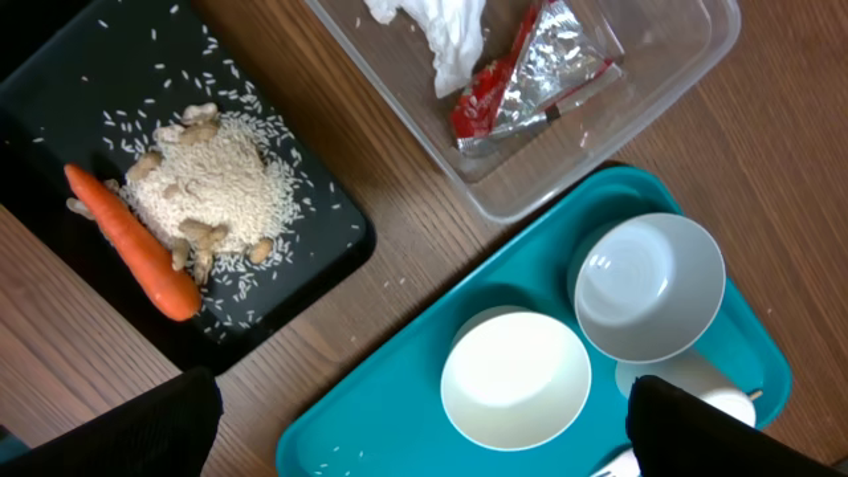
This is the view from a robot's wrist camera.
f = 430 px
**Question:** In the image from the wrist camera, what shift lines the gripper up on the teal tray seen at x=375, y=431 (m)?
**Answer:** 0.045 to the left / 0.255 down

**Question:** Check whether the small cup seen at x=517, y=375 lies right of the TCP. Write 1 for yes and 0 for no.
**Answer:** 1

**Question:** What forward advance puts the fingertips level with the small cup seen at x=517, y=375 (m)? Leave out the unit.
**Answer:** 0.217

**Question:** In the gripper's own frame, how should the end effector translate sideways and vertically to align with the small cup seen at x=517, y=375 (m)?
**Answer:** 0.081 to the right / 0.202 down

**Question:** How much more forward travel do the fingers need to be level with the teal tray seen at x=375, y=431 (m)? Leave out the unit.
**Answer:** 0.202

